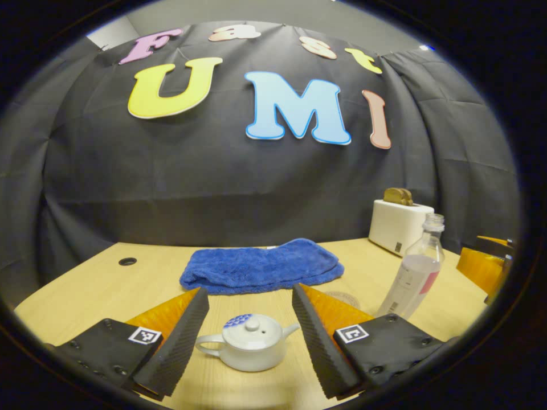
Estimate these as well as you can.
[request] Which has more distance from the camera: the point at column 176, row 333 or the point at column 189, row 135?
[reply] The point at column 189, row 135.
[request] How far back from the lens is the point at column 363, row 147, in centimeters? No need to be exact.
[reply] Around 63 centimetres.
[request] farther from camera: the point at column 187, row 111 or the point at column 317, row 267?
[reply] The point at column 187, row 111.
